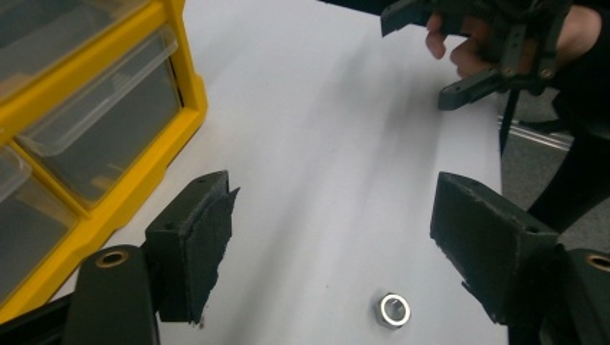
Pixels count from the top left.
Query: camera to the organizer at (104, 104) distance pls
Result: 17.9 centimetres
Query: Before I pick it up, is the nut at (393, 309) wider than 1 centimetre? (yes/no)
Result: yes
